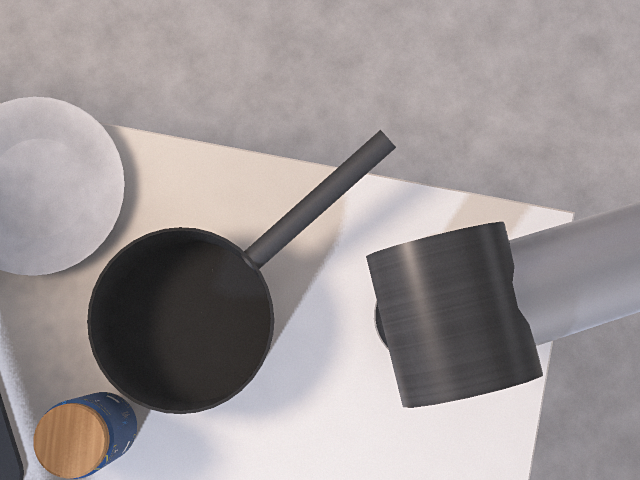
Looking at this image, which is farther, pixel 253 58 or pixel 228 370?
pixel 253 58

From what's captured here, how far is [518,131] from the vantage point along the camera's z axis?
184.0cm

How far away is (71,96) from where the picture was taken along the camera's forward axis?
1.837m

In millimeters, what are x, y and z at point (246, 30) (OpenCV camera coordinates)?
(-126, -359, 1850)

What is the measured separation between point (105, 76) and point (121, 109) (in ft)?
0.209

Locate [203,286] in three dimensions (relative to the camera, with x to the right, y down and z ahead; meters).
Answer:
(-0.116, 0.046, 1.078)

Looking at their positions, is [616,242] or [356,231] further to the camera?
[356,231]

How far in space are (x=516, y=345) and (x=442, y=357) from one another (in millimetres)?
35

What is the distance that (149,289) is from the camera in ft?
3.532

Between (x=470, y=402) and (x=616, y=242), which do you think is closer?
(x=616, y=242)

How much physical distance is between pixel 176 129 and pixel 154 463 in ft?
2.866

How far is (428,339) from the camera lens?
0.497 metres

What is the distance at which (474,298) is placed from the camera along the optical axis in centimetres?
49.4

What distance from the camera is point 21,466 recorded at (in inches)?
41.57

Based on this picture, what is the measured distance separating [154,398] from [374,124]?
0.913 m

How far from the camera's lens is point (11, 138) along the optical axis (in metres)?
1.086

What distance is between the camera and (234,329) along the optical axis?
3.524 ft

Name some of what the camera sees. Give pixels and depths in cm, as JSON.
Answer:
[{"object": "jar", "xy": [84, 434], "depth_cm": 91.6}]
